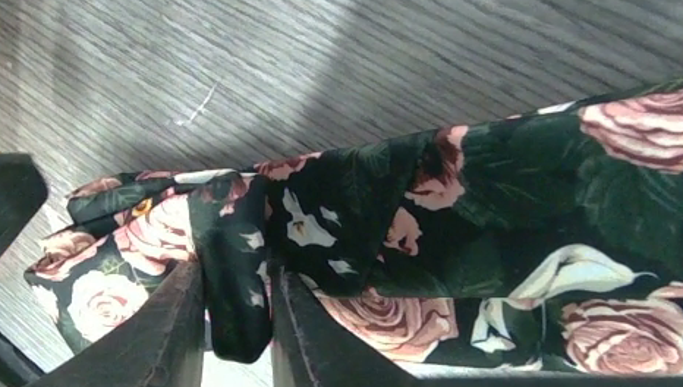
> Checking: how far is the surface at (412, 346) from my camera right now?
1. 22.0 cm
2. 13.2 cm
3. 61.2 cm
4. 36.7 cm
2
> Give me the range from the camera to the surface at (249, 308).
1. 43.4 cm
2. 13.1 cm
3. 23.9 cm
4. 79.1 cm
2
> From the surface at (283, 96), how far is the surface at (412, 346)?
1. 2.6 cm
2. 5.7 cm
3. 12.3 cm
2
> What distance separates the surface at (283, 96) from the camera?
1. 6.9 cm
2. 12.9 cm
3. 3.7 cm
2
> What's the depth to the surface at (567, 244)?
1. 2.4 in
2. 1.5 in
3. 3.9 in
3
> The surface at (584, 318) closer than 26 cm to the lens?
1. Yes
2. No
1
